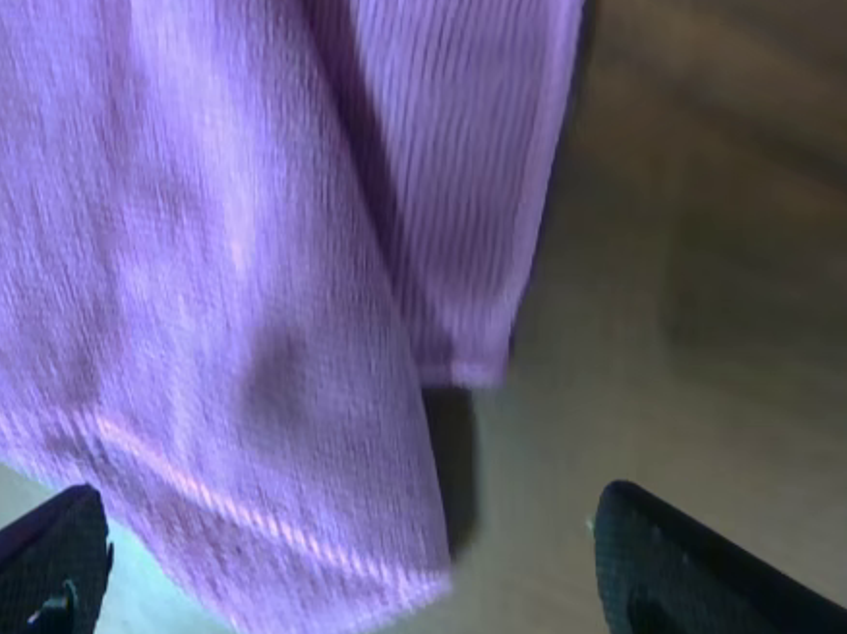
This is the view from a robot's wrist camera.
- What offset, measured in the gripper's frame, separates the fingertips from the cloth at [140, 186]? In centimeters, please.
- Left by 4.2 centimetres, then up by 3.9 centimetres, then forward by 5.6 centimetres
